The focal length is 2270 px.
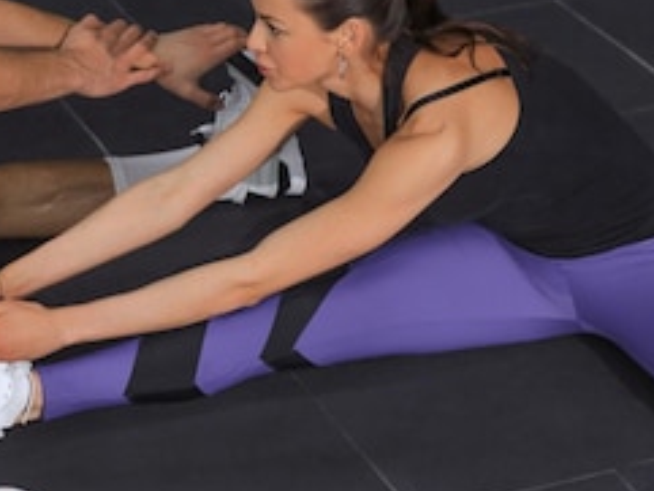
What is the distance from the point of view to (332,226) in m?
3.01

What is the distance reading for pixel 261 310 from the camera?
3.25m

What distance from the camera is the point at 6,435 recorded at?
10.5ft

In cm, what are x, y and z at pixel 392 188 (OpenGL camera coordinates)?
(9, 7, -299)

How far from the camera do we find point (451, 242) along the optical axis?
3.29 m

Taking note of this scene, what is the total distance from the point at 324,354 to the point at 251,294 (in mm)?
269

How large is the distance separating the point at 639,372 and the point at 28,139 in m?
1.20

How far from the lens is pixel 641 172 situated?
319 cm

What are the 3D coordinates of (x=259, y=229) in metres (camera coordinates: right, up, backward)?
(-0.11, 0.03, -3.72)

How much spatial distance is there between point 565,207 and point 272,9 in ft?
1.74

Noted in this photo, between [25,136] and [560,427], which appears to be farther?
[25,136]

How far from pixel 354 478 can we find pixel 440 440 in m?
0.16

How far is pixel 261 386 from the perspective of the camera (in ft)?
11.0

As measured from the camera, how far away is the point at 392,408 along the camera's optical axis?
10.8 feet

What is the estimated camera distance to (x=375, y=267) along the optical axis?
3302 millimetres

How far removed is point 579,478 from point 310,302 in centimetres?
46

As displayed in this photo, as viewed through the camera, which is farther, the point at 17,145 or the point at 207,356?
the point at 17,145

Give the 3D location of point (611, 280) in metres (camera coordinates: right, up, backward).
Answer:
(0.40, -0.05, -3.24)

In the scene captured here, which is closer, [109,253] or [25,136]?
[109,253]

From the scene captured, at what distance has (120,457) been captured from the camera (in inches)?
125

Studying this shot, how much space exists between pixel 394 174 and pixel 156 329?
0.43 metres
